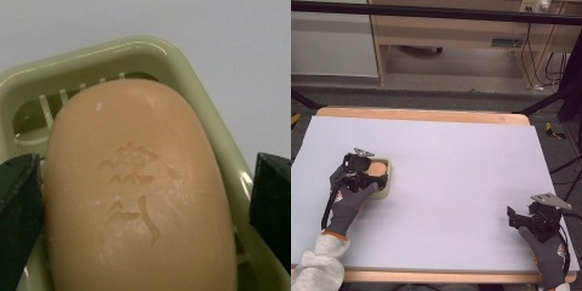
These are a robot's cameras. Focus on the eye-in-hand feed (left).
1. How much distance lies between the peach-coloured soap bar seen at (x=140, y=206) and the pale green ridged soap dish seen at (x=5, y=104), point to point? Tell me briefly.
About 73 millimeters, straight-line.
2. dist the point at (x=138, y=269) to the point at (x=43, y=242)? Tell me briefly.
27 millimeters
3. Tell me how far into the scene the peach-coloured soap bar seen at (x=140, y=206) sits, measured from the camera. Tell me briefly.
Depth: 78 millimeters.
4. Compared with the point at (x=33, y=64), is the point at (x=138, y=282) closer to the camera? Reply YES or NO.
YES.
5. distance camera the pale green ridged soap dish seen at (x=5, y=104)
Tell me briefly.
Roughly 119 millimeters.
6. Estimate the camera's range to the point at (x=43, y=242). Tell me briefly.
It's about 85 millimeters away.
